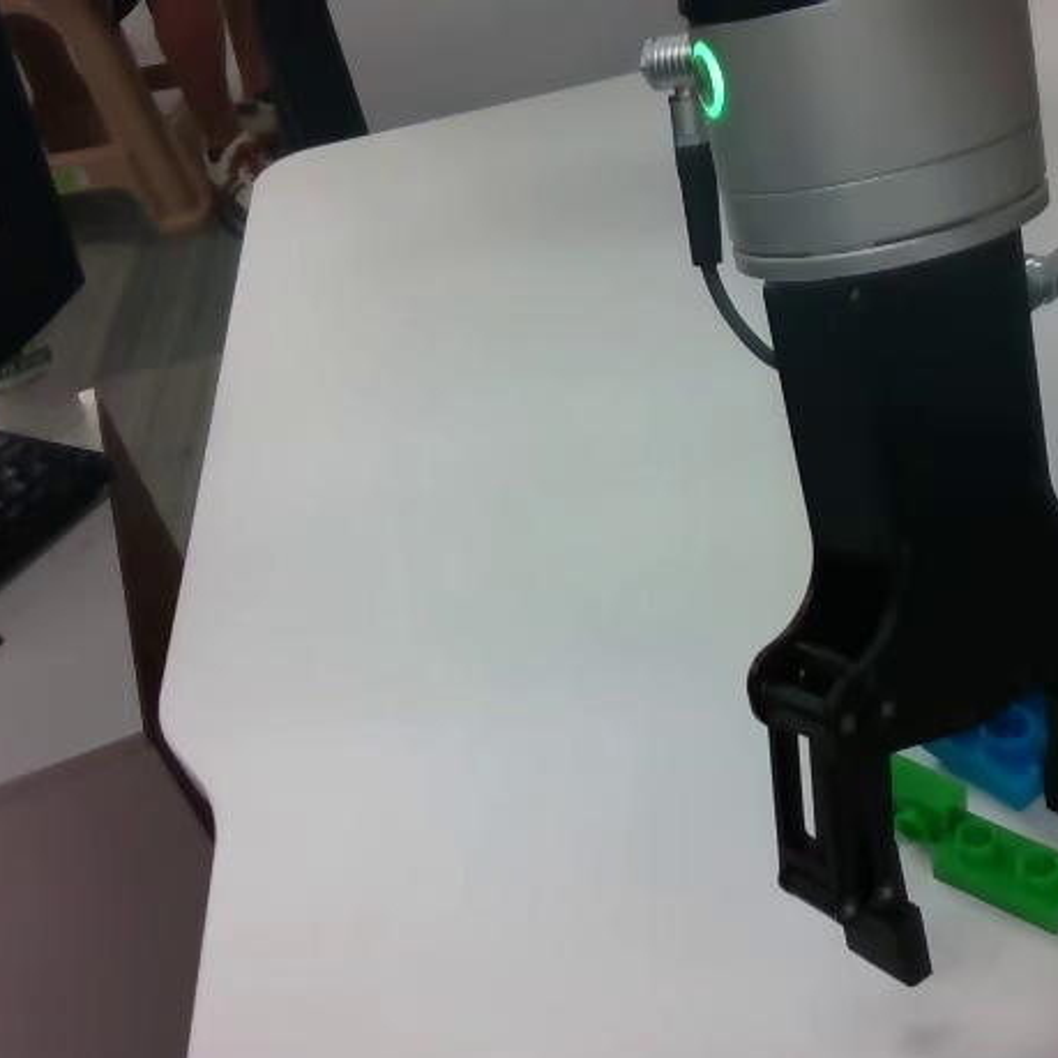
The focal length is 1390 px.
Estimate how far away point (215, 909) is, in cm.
37.1
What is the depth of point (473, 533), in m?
0.47
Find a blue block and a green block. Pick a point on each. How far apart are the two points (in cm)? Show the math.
Blue block: pixel (999, 754), depth ≈ 34.9 cm
Green block: pixel (999, 865), depth ≈ 32.5 cm
Gap in the image plane ≈ 2.3 cm
Depth gap = 34.9 − 32.5 = 2.4 cm
Total distance = √(gap in the image plane² + depth gap²) = √(2.3² + 2.4²) = 3.3 cm
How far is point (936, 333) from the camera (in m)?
0.23
